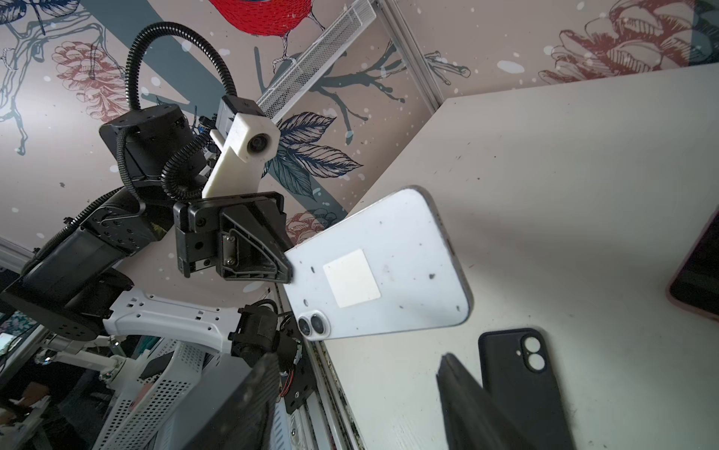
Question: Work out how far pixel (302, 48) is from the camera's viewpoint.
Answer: approximately 668 millimetres

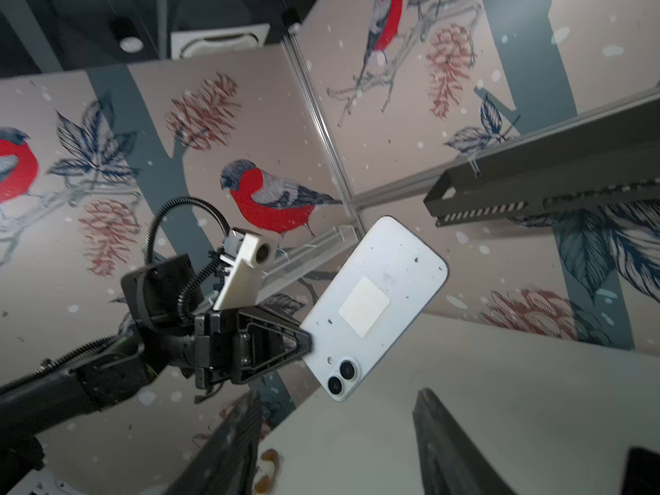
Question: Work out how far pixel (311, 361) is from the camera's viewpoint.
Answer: approximately 251 millimetres

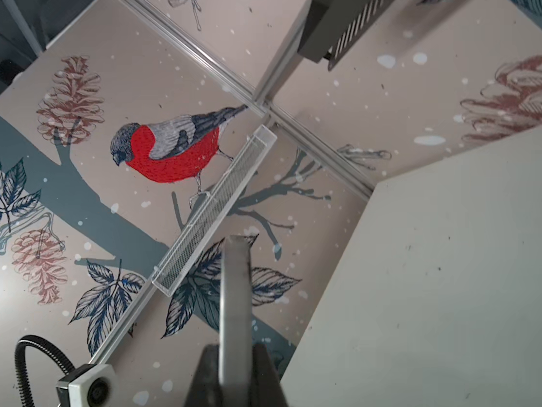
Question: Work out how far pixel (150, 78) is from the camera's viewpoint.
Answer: approximately 862 millimetres

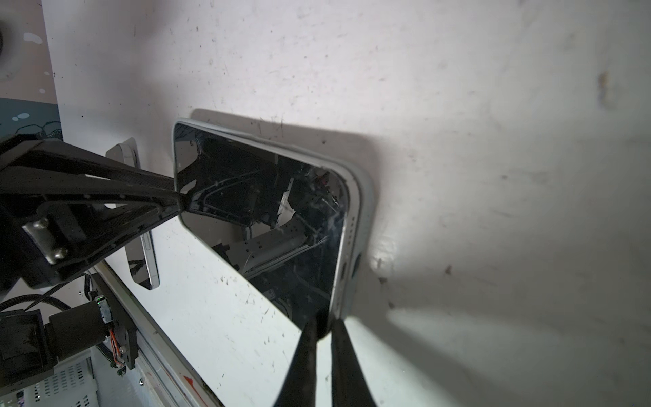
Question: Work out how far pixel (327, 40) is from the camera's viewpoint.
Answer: approximately 89 millimetres

